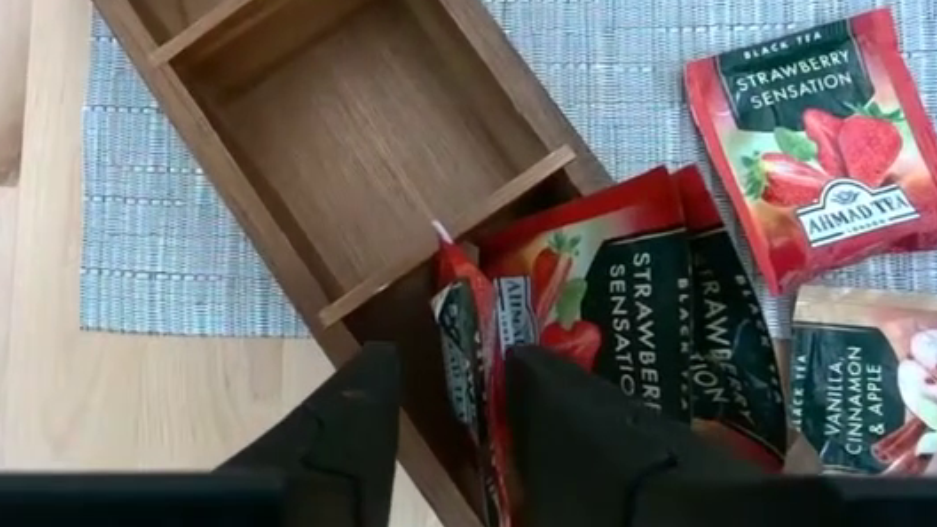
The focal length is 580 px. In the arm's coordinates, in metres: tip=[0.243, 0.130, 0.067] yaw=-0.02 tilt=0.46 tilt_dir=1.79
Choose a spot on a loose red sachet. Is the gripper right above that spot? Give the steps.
Loose red sachet: pixel (818, 130)
Where the gripper would land: (449, 355)
Error right in the image ≈ 0.111 m
Error up in the image ≈ 0.062 m
Image right, in the arm's axes = (cos(yaw), sin(yaw)) = (cos(-0.02), sin(-0.02)) = (1.000, -0.020)
Image up, in the arm's axes = (-sin(yaw), cos(yaw)) = (0.020, 1.000)
Move = error right * image right + error up * image up = 0.111 * (1.000, -0.020) + 0.062 * (0.020, 1.000) = (0.112, 0.060) m
New position = tip + move = (0.243, 0.130) + (0.112, 0.060) = (0.355, 0.190) m
Length of the move = sqrt(0.112^2 + 0.060^2) = 0.127 m
Lined up (within 0.02 m)? 0.127 >= 0.02, so no
